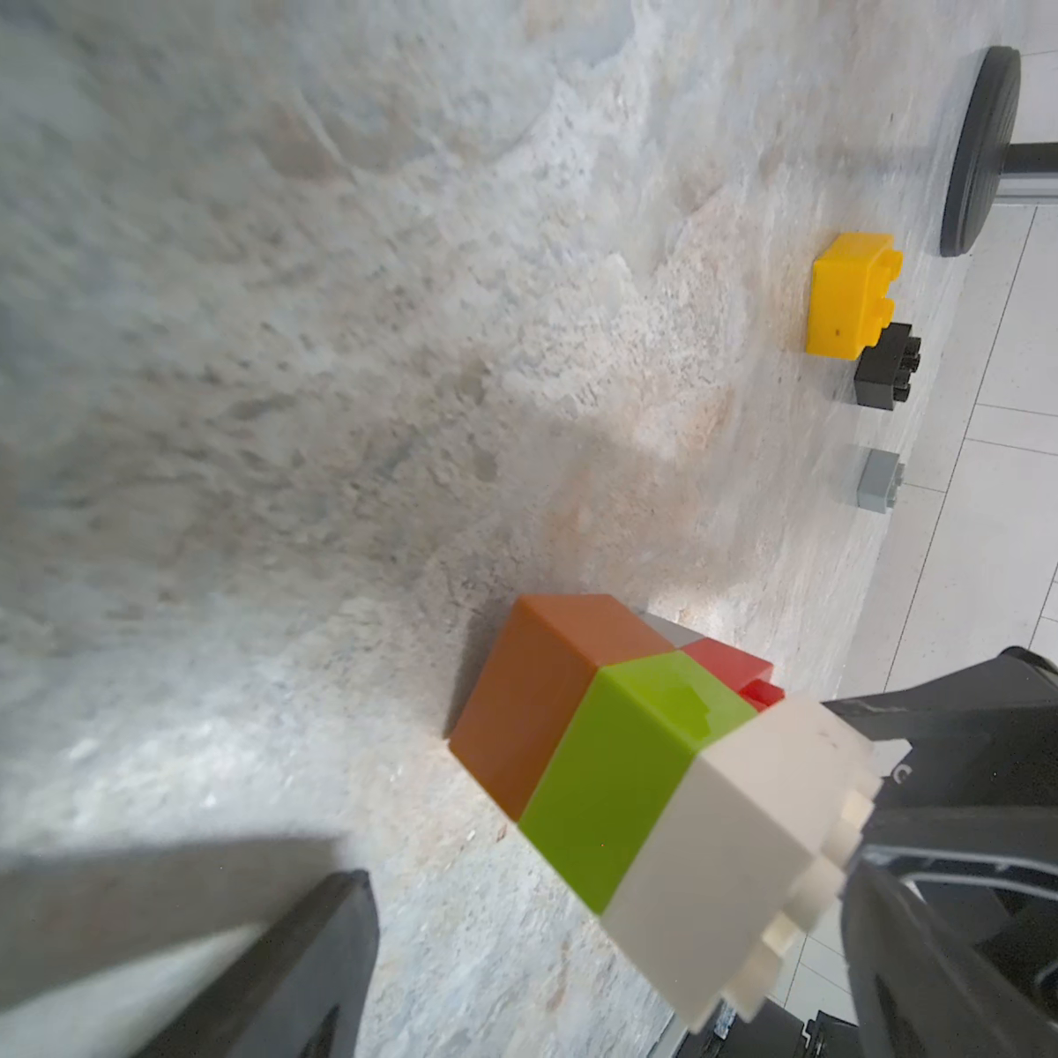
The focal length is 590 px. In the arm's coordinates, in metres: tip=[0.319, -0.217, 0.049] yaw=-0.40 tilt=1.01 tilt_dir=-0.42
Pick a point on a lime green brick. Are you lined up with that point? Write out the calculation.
Lime green brick: pixel (657, 711)
Spot straight below the gripper: (461, 795)
Error right in the picture ≈ 0.008 m
Error up in the picture ≈ 0.030 m
Picture right, in the arm's axes = (cos(yaw), sin(yaw)) = (cos(-0.40), sin(-0.40)) = (0.921, -0.389)
Picture up, in the arm's axes = (-sin(yaw), cos(yaw)) = (0.389, 0.921)
Move = error right × picture right + error up × picture up = 0.008 × (0.921, -0.389) + 0.030 × (0.389, 0.921) = (0.019, 0.025) m
Goal = tip + move = (0.319, -0.217) + (0.019, 0.025) = (0.338, -0.192) m
Distance to move = √(0.019² + 0.025²) = 0.031 m
Lined up (within 0.02 m)? 0.031 ≥ 0.02, so no
